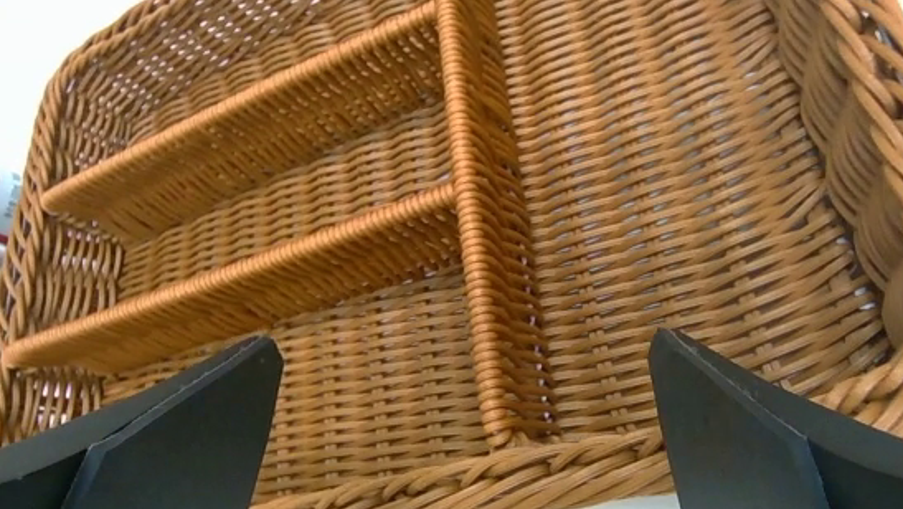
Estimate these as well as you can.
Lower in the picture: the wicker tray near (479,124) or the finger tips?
the finger tips

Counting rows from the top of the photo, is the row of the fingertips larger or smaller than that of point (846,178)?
larger

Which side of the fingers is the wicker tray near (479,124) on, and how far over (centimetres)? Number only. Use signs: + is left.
-0.4

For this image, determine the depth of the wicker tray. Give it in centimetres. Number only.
23.0

